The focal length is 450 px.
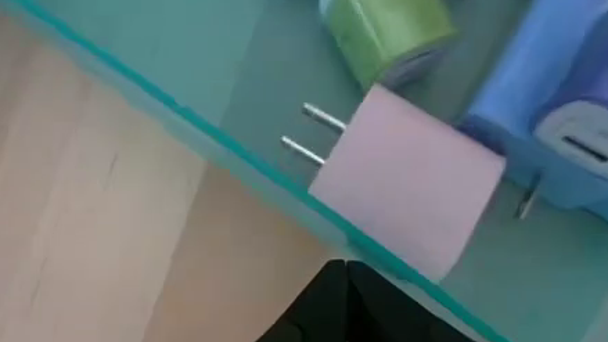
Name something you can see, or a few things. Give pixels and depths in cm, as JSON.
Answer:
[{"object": "pink charger cube", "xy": [416, 179], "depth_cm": 11.4}, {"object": "green cube", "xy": [387, 10], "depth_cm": 13.3}]

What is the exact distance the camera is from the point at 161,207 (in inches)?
5.76

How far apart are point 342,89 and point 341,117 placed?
1.0 centimetres

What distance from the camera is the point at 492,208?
0.474 ft

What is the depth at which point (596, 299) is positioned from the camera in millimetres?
141

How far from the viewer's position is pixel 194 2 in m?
0.166

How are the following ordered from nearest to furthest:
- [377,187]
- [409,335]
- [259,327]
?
[409,335]
[377,187]
[259,327]

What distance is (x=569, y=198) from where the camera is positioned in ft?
0.451

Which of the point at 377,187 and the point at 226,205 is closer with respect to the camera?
the point at 377,187

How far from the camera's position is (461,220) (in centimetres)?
11.2

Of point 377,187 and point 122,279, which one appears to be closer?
point 377,187

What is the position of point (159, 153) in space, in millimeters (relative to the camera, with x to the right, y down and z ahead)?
(-48, -6, 151)

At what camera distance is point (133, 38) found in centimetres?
16.1

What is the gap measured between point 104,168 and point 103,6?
0.199ft

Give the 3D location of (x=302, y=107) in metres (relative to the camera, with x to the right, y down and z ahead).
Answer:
(-0.001, -0.022, 0.156)

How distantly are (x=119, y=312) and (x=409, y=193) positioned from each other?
0.314 feet

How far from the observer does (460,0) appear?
0.166m

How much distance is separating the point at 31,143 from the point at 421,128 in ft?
0.418
